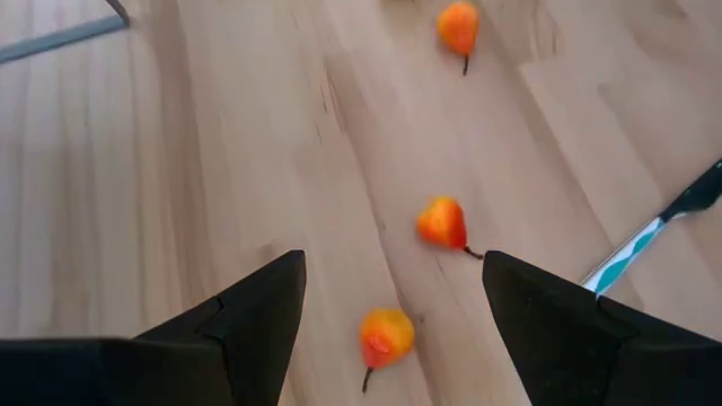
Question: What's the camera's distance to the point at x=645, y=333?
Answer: approximately 6.1 cm

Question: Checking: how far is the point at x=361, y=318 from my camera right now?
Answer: approximately 22.5 cm

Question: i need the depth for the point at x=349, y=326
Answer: approximately 22.4 cm

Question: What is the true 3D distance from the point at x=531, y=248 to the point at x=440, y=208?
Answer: approximately 6.6 cm

